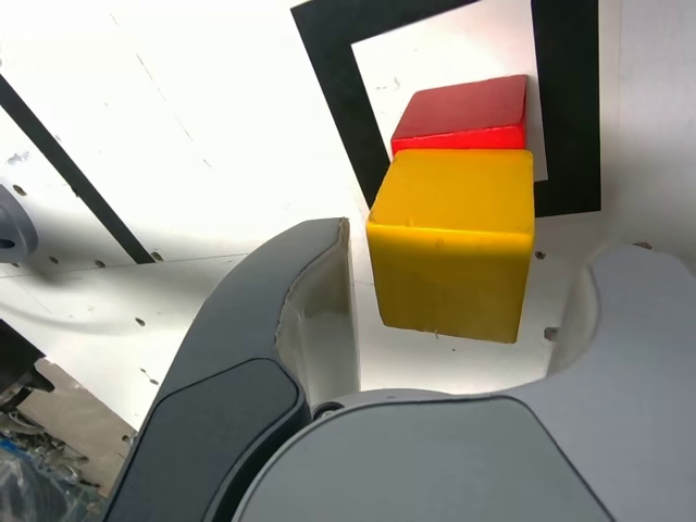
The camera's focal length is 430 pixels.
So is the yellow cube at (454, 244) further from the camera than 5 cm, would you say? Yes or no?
Yes
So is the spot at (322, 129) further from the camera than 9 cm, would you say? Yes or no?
Yes
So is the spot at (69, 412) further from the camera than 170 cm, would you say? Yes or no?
Yes
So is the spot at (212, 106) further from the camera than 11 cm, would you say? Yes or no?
Yes
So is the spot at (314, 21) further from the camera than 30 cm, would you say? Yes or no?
No
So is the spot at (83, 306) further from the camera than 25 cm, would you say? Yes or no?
Yes
